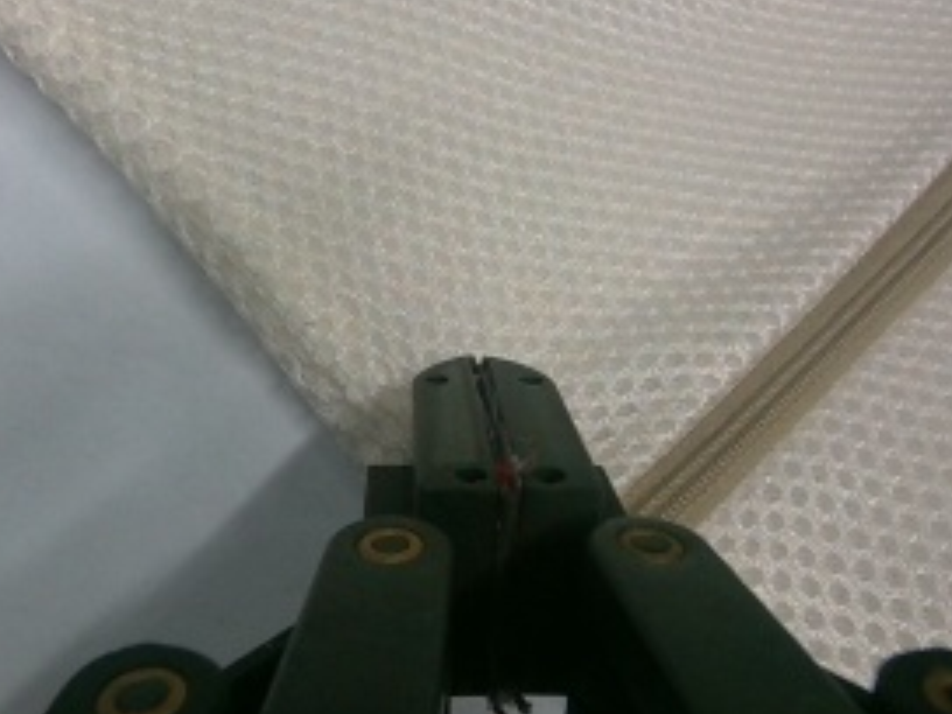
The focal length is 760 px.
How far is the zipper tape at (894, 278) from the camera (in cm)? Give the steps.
Actual size ≈ 1.2 cm
Opposite edges: (882, 237), (930, 283)
Apparent size = √((930 - 882)² + (283 - 237)²) = 66 px
Depth = focal length · actual size / apparent size = 760 · 1.2 / 66 = 13.8 cm
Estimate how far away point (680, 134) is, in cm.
13.7
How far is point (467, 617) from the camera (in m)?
0.08
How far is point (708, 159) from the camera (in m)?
0.14
